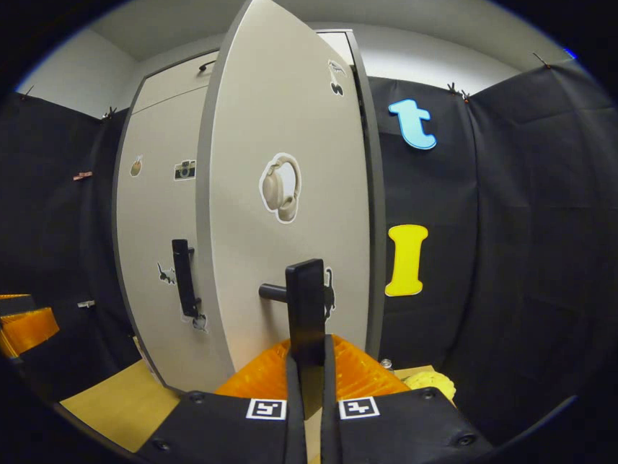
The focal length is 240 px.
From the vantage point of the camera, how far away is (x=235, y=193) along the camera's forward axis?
0.13m

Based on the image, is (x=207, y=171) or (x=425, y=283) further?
(x=425, y=283)

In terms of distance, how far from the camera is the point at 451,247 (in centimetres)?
87.0

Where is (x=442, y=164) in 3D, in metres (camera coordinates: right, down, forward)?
(0.587, -0.336, 0.857)

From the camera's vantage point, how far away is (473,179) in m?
0.85

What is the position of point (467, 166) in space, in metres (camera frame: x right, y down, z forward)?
(0.738, -0.349, 0.852)

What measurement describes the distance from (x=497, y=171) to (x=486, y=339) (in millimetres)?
854

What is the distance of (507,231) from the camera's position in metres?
0.70

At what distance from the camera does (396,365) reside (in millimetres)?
893

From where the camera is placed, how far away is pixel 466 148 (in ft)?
2.79

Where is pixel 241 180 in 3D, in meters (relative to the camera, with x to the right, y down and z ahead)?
(-0.042, -0.036, 0.136)

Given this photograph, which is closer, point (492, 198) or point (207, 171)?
point (207, 171)

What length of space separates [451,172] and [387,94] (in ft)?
1.66

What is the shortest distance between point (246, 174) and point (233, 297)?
0.285ft

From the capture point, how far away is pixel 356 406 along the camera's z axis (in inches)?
2.40

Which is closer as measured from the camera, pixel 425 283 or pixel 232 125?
pixel 232 125

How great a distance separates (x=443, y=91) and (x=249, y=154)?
1.30 m

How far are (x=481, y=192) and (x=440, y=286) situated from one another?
1.747 ft

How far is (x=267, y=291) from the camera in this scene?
0.468 feet

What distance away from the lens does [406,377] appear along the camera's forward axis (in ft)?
1.93

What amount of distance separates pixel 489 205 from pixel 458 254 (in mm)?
294
